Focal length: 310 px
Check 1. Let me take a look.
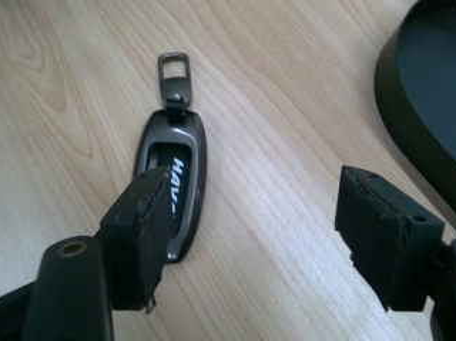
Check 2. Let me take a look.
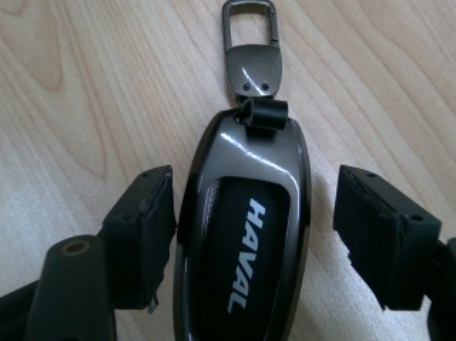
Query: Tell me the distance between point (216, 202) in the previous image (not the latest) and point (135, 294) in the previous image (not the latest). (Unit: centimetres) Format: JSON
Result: {"answer_cm": 11.7}
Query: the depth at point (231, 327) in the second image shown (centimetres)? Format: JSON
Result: {"answer_cm": 9.3}
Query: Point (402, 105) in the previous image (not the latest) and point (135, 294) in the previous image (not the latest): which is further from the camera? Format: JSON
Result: {"answer": "point (402, 105) in the previous image (not the latest)"}
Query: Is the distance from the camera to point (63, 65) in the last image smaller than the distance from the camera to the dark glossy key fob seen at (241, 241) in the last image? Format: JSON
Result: {"answer": false}
